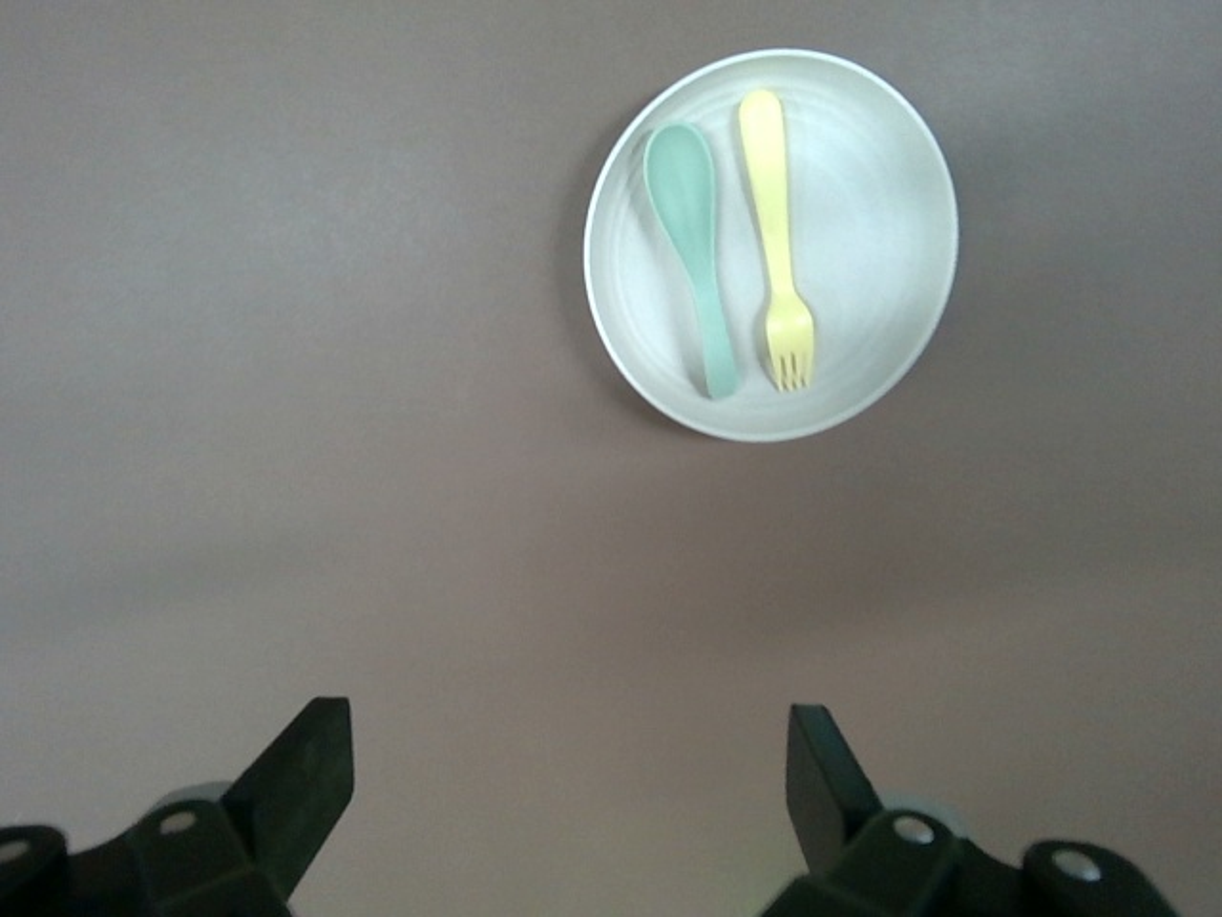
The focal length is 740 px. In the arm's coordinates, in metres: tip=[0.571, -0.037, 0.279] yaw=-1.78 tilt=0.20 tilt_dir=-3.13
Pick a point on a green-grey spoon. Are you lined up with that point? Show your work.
Green-grey spoon: at (680, 180)
Where the gripper would land: (575, 435)
Error right in the picture ~ 0.059 m
Error up in the picture ~ 0.139 m
Picture right, in the arm's axes = (cos(yaw), sin(yaw)) = (cos(-1.78), sin(-1.78)) = (-0.208, -0.978)
Picture up, in the arm's axes = (-sin(yaw), cos(yaw)) = (0.978, -0.208)
Move = error right * picture right + error up * picture up = 0.059 * (-0.208, -0.978) + 0.139 * (0.978, -0.208) = (0.124, -0.087) m
New position = tip + move = (0.571, -0.037) + (0.124, -0.087) = (0.695, -0.124) m
Length of the move = sqrt(0.124**2 + (-0.087)**2) = 0.151 m
Lined up (within 0.02 m)? 0.151 >= 0.02, so no
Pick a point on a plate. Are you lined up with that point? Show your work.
Plate: at (871, 191)
Where the gripper would land: (575, 435)
Error right in the picture ~ 0.166 m
Error up in the picture ~ 0.133 m
Picture right, in the arm's axes = (cos(yaw), sin(yaw)) = (cos(-1.78), sin(-1.78)) = (-0.208, -0.978)
Picture up, in the arm's axes = (-sin(yaw), cos(yaw)) = (0.978, -0.208)
Move = error right * picture right + error up * picture up = 0.166 * (-0.208, -0.978) + 0.133 * (0.978, -0.208) = (0.096, -0.190) m
New position = tip + move = (0.571, -0.037) + (0.096, -0.190) = (0.667, -0.227) m
Length of the move = sqrt(0.096**2 + (-0.190)**2) = 0.213 m
Lined up (within 0.02 m)? 0.213 >= 0.02, so no
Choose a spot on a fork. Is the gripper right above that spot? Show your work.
Fork: at (760, 119)
Where the gripper would land: (575, 435)
Error right in the picture ~ 0.101 m
Error up in the picture ~ 0.169 m
Picture right, in the arm's axes = (cos(yaw), sin(yaw)) = (cos(-1.78), sin(-1.78)) = (-0.208, -0.978)
Picture up, in the arm's axes = (-sin(yaw), cos(yaw)) = (0.978, -0.208)
Move = error right * picture right + error up * picture up = 0.101 * (-0.208, -0.978) + 0.169 * (0.978, -0.208) = (0.144, -0.134) m
New position = tip + move = (0.571, -0.037) + (0.144, -0.134) = (0.715, -0.171) m
Length of the move = sqrt(0.144**2 + (-0.134)**2) = 0.197 m
Lined up (within 0.02 m)? 0.197 >= 0.02, so no
